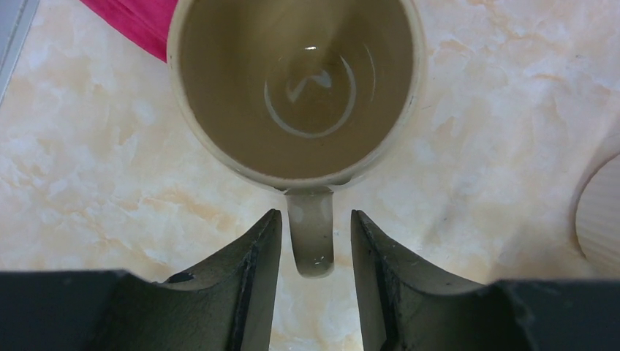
Input: Find the depth of the spot at <447, 66>. (Unit: centimetres)
Output: Around 18.4 cm.
Input: The spot at <551, 17> and the spot at <281, 75>: distance? (Unit: centimetres)
Output: Straight line: 15.7 cm.
Input: in the picture how much farther away the spot at <61, 174> is than the spot at <551, 17>
(Unit: centimetres)
Output: Roughly 3.0 cm.
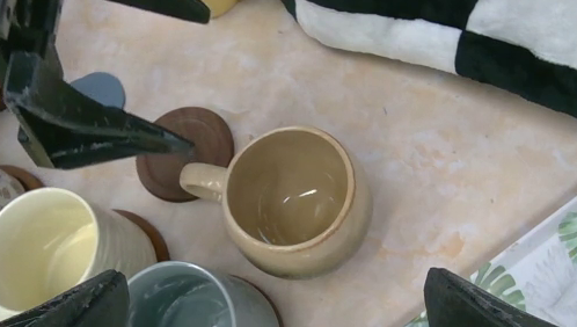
Input: Find the depth of the spot at <393, 284>. (Unit: centimetres)
Output: Around 36.8 cm.
Input: The spot at <108, 259> and the spot at <297, 115>: distance? (Unit: centimetres)
Output: Straight line: 19.9 cm.
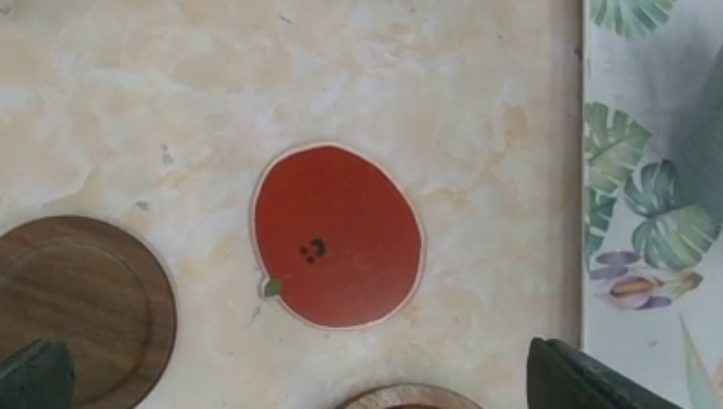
Input: Find the depth of the spot at <387, 260>. (Unit: centimetres)
Output: Around 37.3 cm.
Input: The spot at <714, 50> and the spot at <387, 260>: distance? (Unit: centimetres)
Output: Straight line: 22.3 cm.
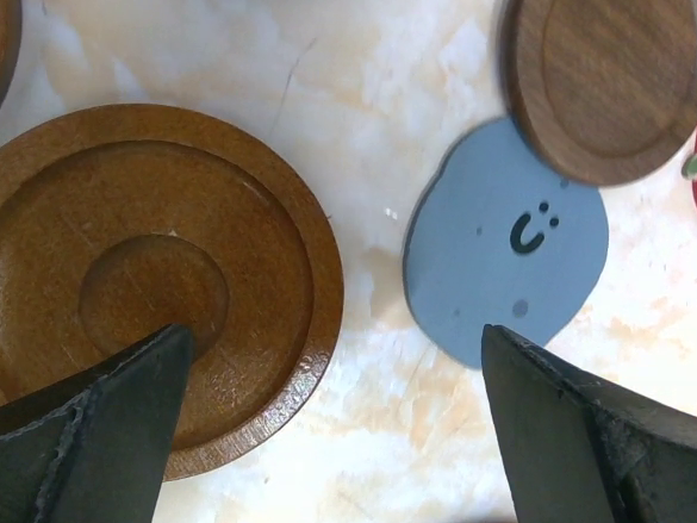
Input: Find the depth of the spot at <2, 293>. (Unit: centimetres)
Output: Around 13.2 cm.
Input: The spot at <400, 39> and the spot at <181, 225>: distance? (Unit: centimetres)
Output: Straight line: 8.6 cm.
